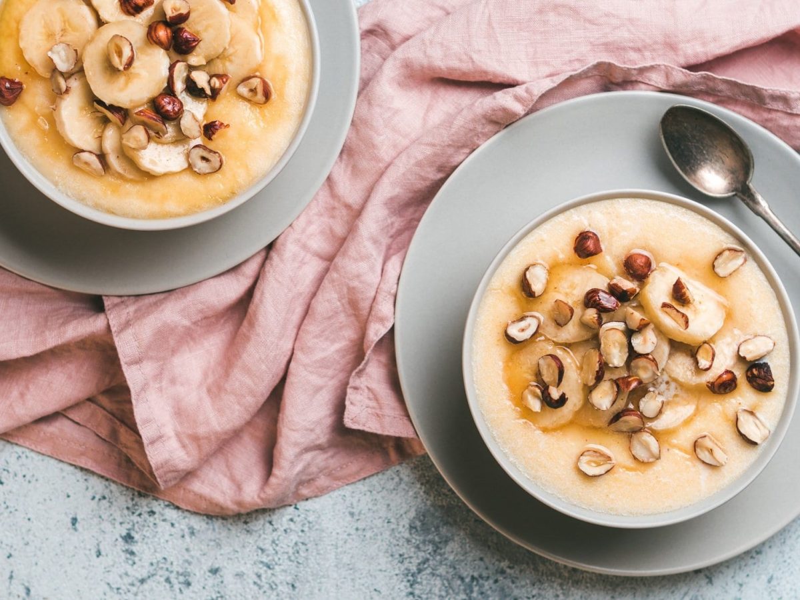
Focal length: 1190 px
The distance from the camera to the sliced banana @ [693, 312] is 19.5 inches.
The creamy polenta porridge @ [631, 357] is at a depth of 19.7 inches.
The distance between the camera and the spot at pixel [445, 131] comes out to 22.5 inches.
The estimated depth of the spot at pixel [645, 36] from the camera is 22.4 inches.
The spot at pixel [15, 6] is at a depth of 19.8 inches.
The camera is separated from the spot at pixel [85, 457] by 24.5 inches.
